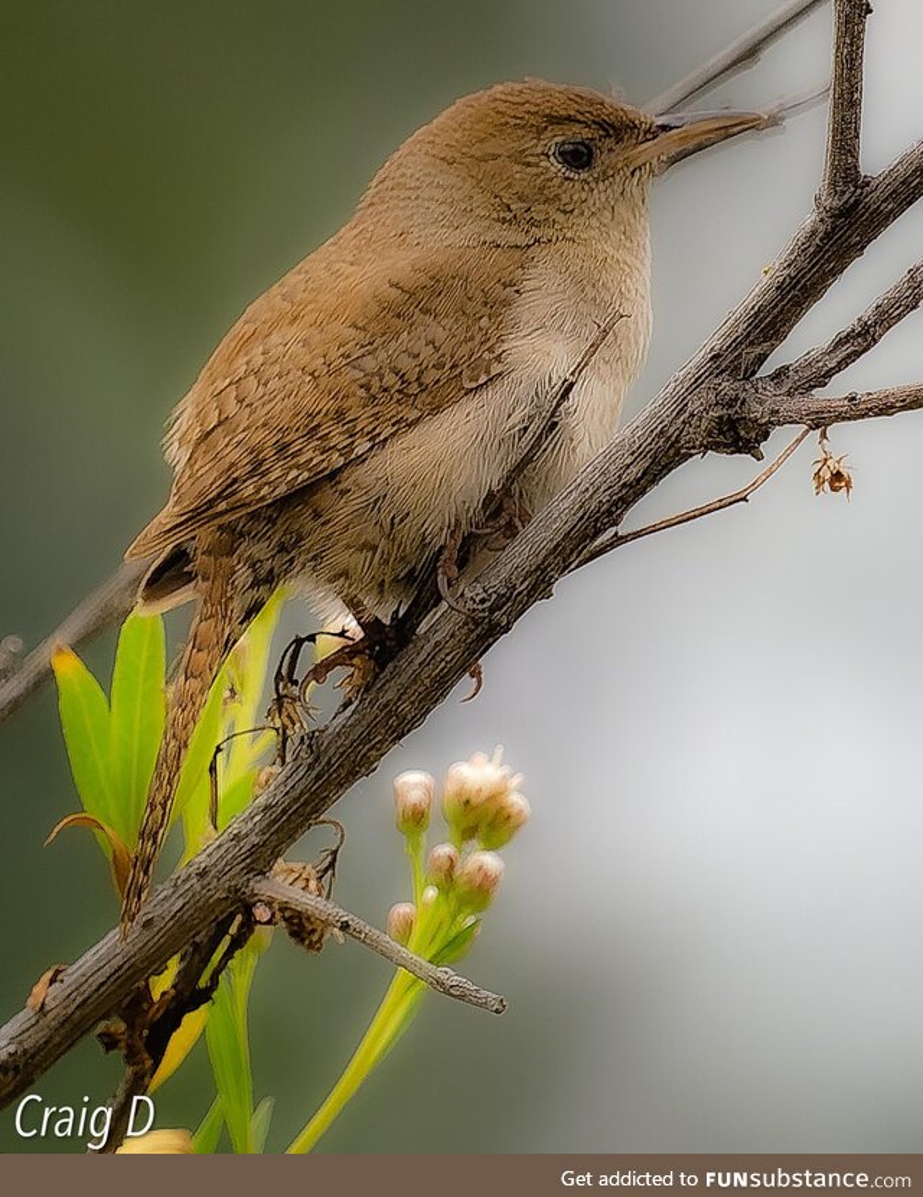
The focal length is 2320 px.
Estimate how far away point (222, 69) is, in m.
0.36
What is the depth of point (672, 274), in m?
0.31
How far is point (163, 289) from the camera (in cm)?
35.7
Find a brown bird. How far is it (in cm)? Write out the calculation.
Pixel: (411, 375)
Opposite edges: (123, 923), (630, 110)
Size in the image = √((630 − 123)² + (923 − 110)²) = 958 px
Actual size ≈ 11.5 cm
Depth = focal length × actual size / size in the image = 2320 × 11.5 / 958 = 27.8 cm
